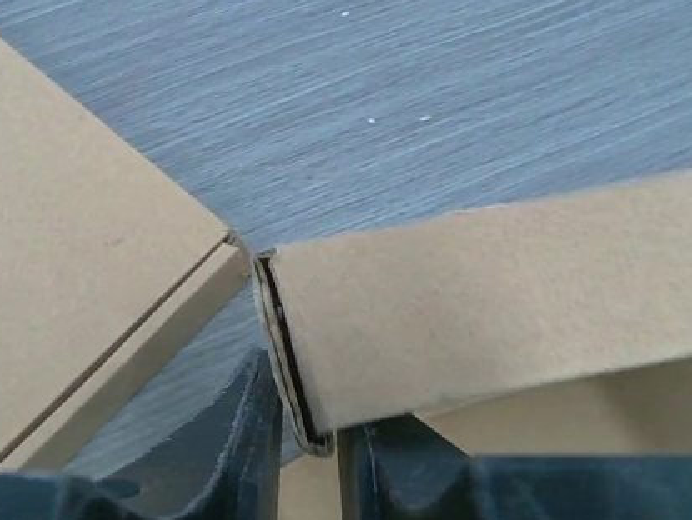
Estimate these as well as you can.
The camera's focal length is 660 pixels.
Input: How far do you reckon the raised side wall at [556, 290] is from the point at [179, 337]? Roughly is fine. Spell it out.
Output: Fifteen centimetres.
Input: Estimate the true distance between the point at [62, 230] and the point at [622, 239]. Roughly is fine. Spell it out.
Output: Seventeen centimetres.
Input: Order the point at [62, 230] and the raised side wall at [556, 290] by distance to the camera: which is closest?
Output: The raised side wall at [556, 290].
